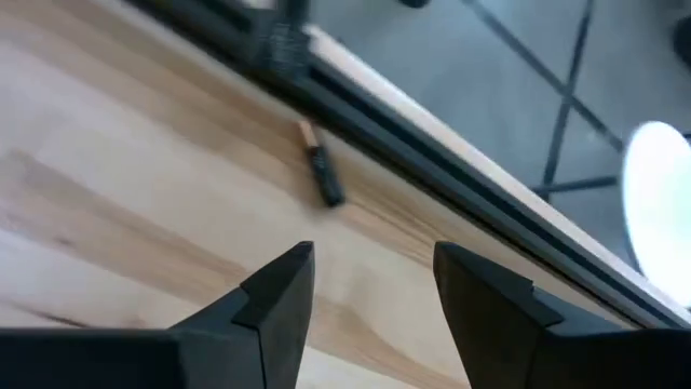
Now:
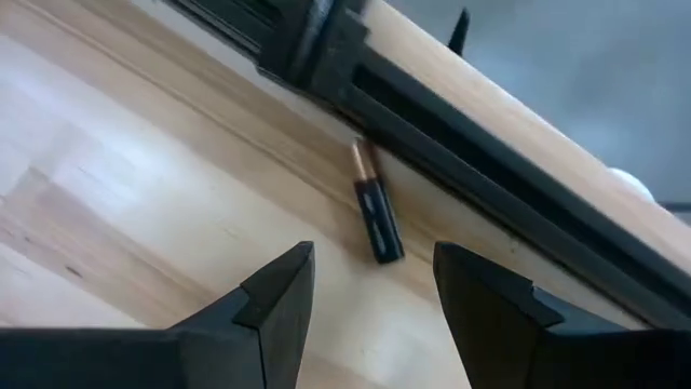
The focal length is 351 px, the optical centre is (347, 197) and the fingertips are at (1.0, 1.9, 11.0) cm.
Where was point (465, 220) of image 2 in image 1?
[390, 179]
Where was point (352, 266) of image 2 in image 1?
[306, 213]
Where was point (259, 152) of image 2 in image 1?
[226, 130]
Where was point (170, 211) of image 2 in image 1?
[154, 181]
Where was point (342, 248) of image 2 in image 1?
[299, 201]
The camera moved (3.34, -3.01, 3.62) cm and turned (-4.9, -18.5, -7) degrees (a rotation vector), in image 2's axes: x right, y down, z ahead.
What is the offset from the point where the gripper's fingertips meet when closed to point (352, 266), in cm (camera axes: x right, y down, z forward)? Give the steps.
In image 1: (306, 213)
Lens distortion: small
With the camera's turn undone = (306, 213) rotated by (4.9, 18.5, 7) degrees = (421, 185)
Shift in y = 185 − 266 = -81 px
Pixels from centre = 185 − 197 = -12 px
Depth = (focal length × move down − pixels from centre × move ahead) / shift = (351 × (-3.01) − (-12) × 3.62) / (-81) = (-1056.51 − (-43.44)) / (-81) = -1013.07 / (-81) = 12.5 cm
Right of the camera = (x − centre x) × depth / focal length = (352 − 347) × 12.5 / 351 = 0.2 cm
Down from the camera = (y − centre y) × depth / focal length = (266 − 197) × 12.5 / 351 = 2.5 cm
Offset = (right, down, depth) − fingertips = (0.2, 2.5, 12.5) − (1.0, 1.9, 11.0) = (-0.8, 0.6, 1.5) cm
If I closed now, would that point be between the fingertips? maybe
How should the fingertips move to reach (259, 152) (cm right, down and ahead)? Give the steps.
In image 1: (226, 130)
Lens distortion: small
With the camera's turn undone = (226, 130) rotated by (4.9, 18.5, 7) degrees = (353, 95)
Shift in x = 353 − 259 = 94 px
Pixels from centre = 353 − 347 = 6 px
Depth = (focal length × move right − pixels from centre × move ahead) / shift = (351 × 3.34 − 6 × 3.62) / 94 = (1172.34 − 21.72) / 94 = 1150.62 / 94 = 12.2 cm
Right of the camera = (x − centre x) × depth / focal length = (259 − 347) × 12.2 / 351 = -3.1 cm
Down from the camera = (y − centre y) × depth / focal length = (152 − 197) × 12.2 / 351 = -1.6 cm
Offset = (right, down, depth) − fingertips = (-3.1, -1.6, 12.2) − (1.0, 1.9, 11.0) = (-4.1, -3.5, 1.2) cm
If I closed now, would that point be between the fingertips? no
